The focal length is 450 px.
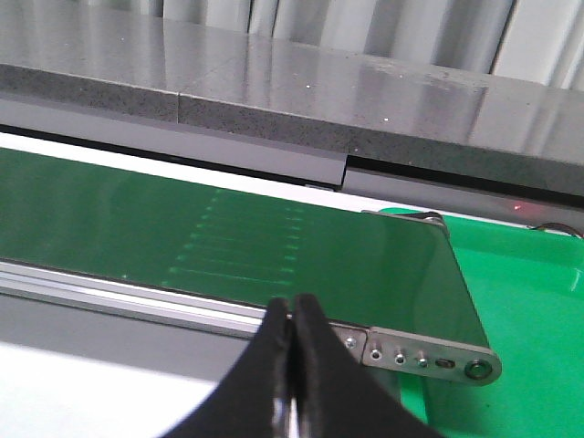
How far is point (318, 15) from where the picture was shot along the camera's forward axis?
107.5cm

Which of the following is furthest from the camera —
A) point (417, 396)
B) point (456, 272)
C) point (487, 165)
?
point (487, 165)

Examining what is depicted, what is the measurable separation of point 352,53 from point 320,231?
0.799 metres

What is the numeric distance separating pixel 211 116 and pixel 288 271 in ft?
1.017

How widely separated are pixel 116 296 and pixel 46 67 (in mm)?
414

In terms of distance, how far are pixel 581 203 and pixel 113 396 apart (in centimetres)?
57.7

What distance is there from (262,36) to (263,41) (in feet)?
0.262

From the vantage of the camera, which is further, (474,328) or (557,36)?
(557,36)

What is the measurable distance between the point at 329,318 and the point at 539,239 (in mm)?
335

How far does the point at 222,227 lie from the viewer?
0.350 metres

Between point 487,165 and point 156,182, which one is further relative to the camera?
point 487,165

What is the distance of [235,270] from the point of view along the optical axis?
12.03 inches

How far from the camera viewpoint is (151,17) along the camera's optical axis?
3.393ft

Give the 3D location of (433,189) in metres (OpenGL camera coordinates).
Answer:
(0.188, 0.025, -0.586)

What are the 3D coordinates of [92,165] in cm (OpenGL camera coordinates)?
(-17.7, 3.9, -40.8)

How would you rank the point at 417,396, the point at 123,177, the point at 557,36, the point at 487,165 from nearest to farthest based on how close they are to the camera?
the point at 417,396
the point at 123,177
the point at 487,165
the point at 557,36

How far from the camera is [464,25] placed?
1.069 metres

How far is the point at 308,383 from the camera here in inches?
2.99

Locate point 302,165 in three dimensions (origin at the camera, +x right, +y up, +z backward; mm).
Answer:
(18, 57, -593)

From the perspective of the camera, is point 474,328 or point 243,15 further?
point 243,15

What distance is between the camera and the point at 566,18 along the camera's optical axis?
3.321ft

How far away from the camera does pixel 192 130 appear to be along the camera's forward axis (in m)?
0.584

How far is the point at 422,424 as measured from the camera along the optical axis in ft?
0.207
